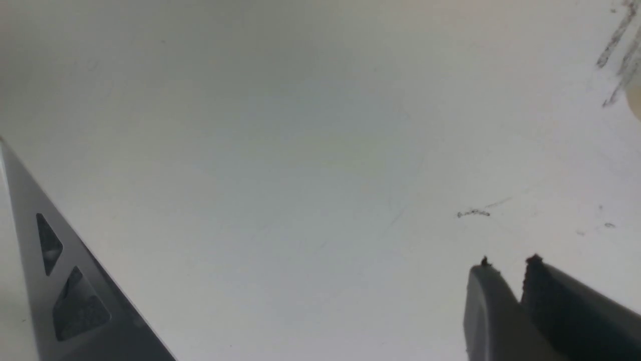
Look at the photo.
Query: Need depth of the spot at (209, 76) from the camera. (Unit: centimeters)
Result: 29.3
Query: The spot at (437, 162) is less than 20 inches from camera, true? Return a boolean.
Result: True
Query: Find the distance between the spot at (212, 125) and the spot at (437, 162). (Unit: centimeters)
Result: 14.1
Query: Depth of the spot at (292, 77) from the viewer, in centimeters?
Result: 27.3
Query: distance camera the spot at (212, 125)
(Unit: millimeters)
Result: 287
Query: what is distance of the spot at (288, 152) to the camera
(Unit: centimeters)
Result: 26.5
